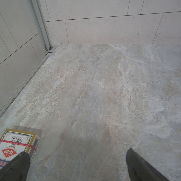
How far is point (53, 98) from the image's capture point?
225 millimetres

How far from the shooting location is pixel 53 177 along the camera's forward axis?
0.435 feet

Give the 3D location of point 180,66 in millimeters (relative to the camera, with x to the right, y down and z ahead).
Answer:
(212, -53, 279)

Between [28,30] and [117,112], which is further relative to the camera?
[28,30]

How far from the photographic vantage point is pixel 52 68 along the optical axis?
1.013ft

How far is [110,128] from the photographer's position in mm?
178

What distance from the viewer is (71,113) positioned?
0.655ft

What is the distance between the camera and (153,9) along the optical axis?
340mm

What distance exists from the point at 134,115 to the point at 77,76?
15.8 centimetres

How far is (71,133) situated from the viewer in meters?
0.174

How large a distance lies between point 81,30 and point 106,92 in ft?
0.922

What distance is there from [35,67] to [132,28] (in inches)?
13.63

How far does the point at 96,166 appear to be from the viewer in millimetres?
143

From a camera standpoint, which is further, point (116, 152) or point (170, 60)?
point (170, 60)

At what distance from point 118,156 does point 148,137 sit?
0.056 meters

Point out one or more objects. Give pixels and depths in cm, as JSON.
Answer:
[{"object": "playing-card box", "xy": [10, 153], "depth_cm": 13.8}]

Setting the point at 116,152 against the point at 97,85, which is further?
the point at 97,85

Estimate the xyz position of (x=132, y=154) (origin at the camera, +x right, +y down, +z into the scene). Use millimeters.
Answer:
(33, 48, 86)
